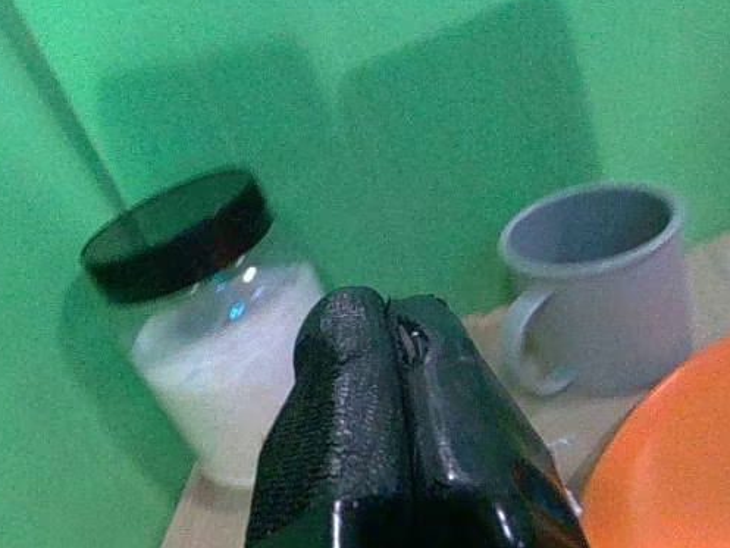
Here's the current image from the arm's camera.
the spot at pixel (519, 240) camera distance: 13.1 in
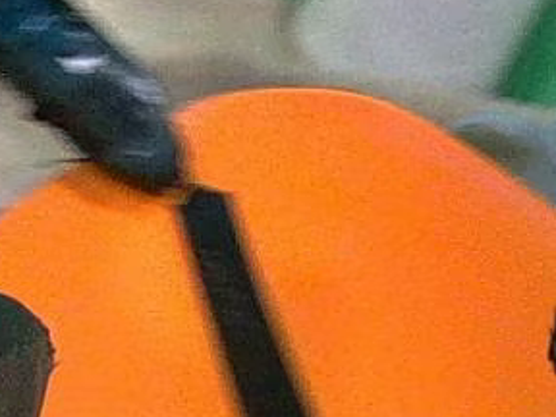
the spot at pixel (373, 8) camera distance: 14.3 in
